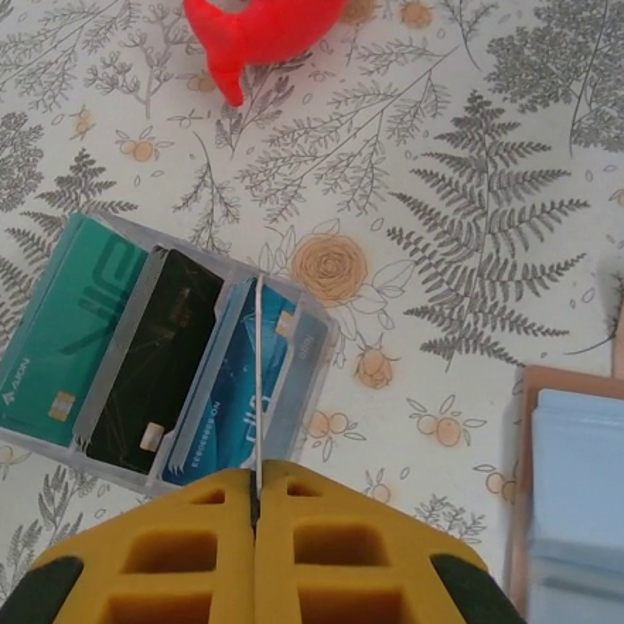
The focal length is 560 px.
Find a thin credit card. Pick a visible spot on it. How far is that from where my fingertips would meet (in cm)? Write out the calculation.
Where the fingertips would meet: at (255, 495), depth ≈ 9.3 cm
Thin credit card: at (170, 340), depth ≈ 23.5 cm
Forward = object depth − fingertip depth = 23.5 − 9.3 = 14.2 cm
Right of the fingertips ≈ -3.3 cm
Down from the fingertips ≈ -1.3 cm
Total distance = √(forward² + right² + down²) = √(14.2² + (-3.3)² + (-1.3)²) = 14.6 cm
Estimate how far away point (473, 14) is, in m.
0.34
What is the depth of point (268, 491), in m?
0.08
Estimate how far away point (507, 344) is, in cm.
27.2
